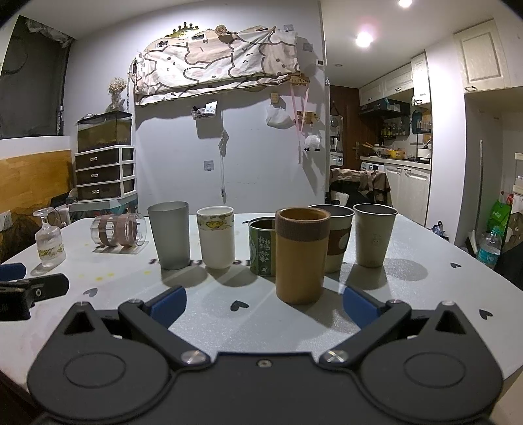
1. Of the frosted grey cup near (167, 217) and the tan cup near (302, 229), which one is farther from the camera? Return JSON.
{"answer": "frosted grey cup"}
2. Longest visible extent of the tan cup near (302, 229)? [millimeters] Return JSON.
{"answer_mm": 132}
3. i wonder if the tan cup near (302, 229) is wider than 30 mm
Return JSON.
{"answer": true}
